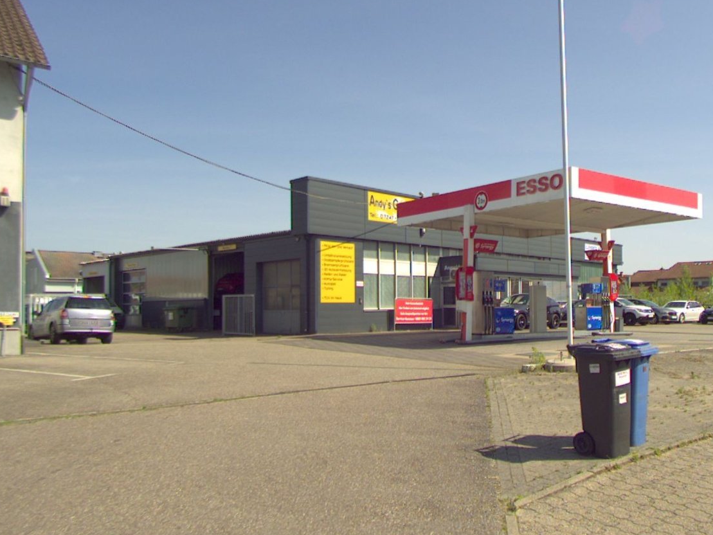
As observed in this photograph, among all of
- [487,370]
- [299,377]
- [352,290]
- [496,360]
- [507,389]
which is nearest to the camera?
[507,389]

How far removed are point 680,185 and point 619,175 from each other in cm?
343

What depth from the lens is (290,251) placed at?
27177 millimetres

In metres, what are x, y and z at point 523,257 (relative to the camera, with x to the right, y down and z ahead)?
(8.62, -0.51, 32.50)

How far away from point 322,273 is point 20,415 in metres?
18.5

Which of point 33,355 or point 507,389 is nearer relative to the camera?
point 507,389

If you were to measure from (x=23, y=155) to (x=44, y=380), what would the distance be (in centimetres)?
686

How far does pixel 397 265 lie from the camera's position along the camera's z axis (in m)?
29.2

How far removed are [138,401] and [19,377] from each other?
389 cm

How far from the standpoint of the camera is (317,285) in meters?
25.8

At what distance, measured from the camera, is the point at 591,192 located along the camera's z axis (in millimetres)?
17418

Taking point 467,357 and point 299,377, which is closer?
point 299,377

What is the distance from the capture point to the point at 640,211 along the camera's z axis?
2191cm

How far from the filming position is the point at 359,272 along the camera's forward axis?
2739 cm

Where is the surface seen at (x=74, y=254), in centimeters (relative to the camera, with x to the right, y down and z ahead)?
(-3473, -153, 8201)

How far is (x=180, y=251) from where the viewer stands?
34590 mm

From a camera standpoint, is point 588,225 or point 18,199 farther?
point 588,225

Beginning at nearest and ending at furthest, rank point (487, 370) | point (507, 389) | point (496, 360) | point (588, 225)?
point (507, 389)
point (487, 370)
point (496, 360)
point (588, 225)

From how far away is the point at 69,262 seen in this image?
262 ft

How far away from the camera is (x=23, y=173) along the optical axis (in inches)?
615

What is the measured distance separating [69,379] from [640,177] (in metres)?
16.1

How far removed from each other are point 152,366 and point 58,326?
27.7 ft

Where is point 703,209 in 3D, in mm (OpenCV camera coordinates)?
(11772, -1902, 20943)
